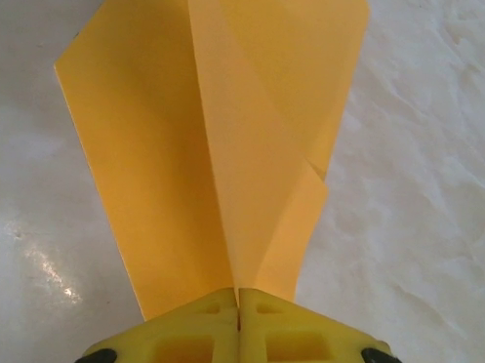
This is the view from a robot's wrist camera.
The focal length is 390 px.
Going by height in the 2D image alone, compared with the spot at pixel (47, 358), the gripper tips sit higher.
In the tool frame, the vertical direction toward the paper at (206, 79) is up.
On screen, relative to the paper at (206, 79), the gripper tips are lower.
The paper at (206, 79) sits 0.078 m from the gripper's fingertips.
